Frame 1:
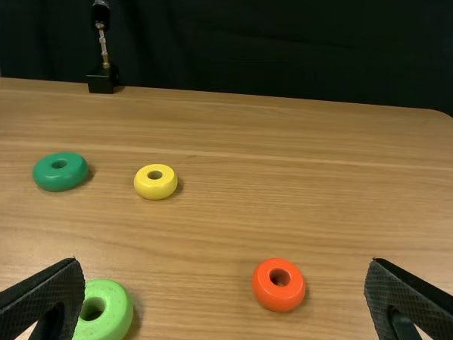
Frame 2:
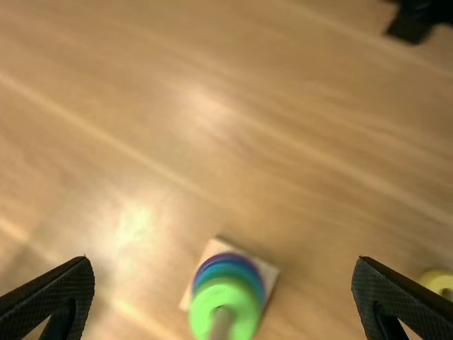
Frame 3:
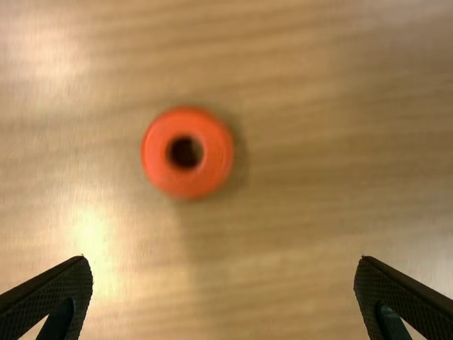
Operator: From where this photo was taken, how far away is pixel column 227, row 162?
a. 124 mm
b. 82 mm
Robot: a
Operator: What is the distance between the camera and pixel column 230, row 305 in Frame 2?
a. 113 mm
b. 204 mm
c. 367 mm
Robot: b
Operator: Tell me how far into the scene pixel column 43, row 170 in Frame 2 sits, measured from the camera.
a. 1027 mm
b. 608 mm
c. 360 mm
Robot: c
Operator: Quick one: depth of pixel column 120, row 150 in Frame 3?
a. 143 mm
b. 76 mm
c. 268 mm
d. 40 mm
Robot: a
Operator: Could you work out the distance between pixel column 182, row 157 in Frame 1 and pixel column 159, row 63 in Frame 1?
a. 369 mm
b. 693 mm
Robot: a
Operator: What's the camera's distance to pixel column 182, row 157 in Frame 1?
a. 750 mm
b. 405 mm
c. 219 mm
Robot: b
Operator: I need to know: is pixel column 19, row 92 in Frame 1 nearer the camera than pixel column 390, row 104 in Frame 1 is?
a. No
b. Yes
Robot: b
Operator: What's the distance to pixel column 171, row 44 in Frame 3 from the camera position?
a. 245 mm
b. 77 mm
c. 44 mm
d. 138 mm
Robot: d
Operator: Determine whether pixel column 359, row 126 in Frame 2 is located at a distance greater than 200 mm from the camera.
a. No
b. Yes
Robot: b
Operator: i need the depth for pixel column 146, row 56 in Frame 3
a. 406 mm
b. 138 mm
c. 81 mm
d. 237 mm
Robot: b
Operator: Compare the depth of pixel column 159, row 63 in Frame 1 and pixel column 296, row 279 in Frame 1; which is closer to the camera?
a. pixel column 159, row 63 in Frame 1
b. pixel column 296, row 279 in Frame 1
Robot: b
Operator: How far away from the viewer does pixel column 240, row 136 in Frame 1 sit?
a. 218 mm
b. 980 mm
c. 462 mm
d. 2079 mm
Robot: c
